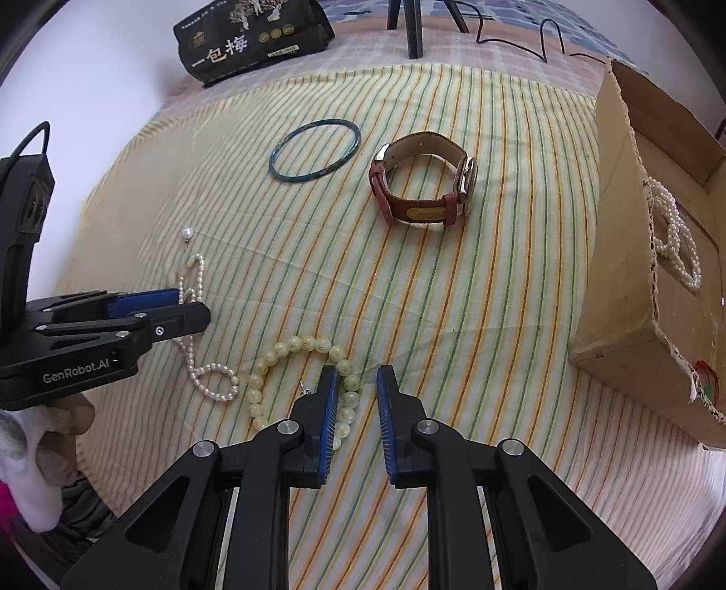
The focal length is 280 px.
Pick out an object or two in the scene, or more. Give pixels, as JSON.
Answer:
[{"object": "dark printed package", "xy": [254, 38]}, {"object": "pearl strand", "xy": [676, 236]}, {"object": "cable", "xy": [542, 43]}, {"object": "cardboard box", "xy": [635, 253]}, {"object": "pale yellow bead bracelet", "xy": [299, 363]}]

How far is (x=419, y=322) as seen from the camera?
0.402 ft

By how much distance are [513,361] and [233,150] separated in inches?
10.13

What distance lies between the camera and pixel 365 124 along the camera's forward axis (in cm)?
17.4

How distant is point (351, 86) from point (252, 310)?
0.21m

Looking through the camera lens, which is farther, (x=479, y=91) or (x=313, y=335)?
(x=479, y=91)

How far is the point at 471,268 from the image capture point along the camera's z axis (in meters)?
0.12

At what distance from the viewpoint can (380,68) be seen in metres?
0.20

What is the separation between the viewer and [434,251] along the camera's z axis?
0.13m

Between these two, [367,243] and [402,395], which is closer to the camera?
[402,395]

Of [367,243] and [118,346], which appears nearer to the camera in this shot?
[118,346]

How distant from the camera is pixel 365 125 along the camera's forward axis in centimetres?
17.4

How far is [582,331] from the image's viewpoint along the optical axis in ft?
0.31

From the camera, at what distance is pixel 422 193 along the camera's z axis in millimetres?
143

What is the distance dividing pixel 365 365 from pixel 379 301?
0.03m

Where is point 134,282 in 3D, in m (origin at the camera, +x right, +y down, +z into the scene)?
(-0.194, -0.017, 0.185)

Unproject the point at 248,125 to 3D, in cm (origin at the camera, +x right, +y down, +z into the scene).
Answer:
(-10.2, -16.7, 21.1)

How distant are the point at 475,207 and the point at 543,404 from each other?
0.10 m
